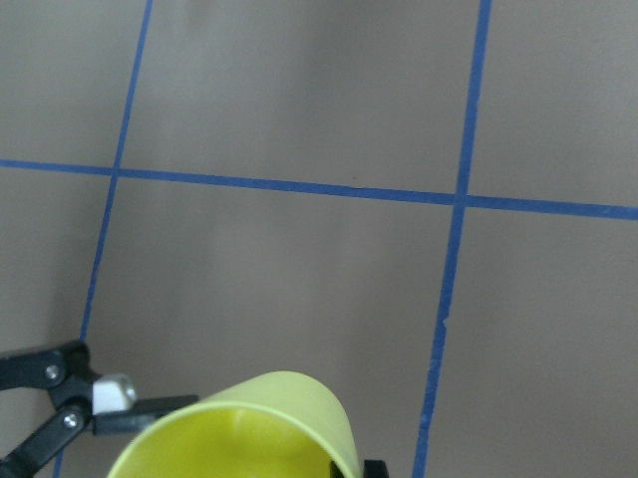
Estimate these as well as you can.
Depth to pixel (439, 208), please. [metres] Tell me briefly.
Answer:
Looks like 0.402 m.
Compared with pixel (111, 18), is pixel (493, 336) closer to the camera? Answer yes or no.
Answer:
Yes.
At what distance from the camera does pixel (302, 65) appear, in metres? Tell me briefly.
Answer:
Looks like 0.472 m.
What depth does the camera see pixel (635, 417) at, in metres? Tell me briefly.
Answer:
Roughly 0.330 m from the viewpoint.
